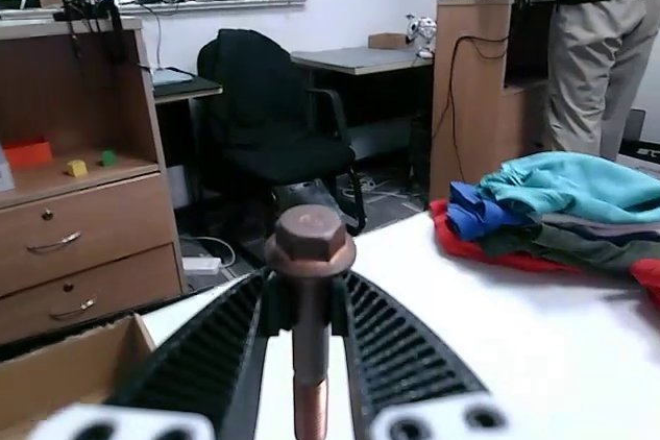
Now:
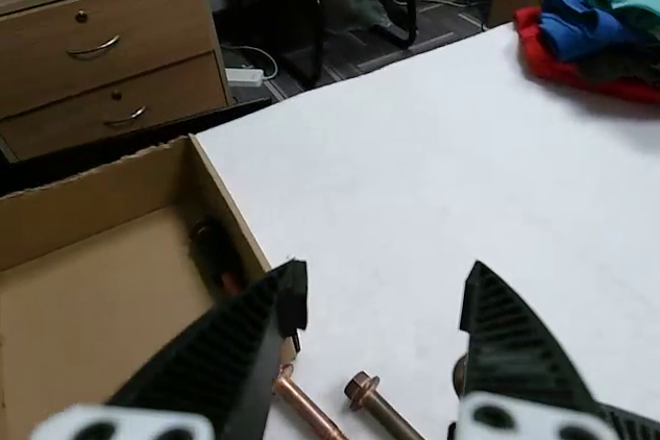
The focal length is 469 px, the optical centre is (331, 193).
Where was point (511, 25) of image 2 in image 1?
[428, 213]
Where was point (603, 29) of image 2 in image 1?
[490, 215]
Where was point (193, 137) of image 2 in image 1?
[139, 316]
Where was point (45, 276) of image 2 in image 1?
out of view
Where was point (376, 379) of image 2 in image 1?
out of view
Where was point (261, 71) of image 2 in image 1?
[218, 259]
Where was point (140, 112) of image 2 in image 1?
[90, 303]
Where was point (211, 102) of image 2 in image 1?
[165, 290]
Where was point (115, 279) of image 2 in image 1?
out of view
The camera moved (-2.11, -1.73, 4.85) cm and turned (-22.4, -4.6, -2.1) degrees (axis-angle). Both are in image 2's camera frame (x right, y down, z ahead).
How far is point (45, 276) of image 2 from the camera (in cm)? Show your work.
Match in image 1: out of view, so can't triangulate
Depth by eye ≈ 30.7 cm
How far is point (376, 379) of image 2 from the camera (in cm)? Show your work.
Match in image 1: out of view, so can't triangulate
Depth by eye ≈ 23.7 cm
